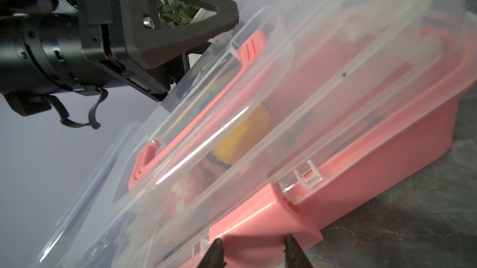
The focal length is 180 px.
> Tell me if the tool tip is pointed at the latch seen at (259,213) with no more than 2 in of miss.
yes
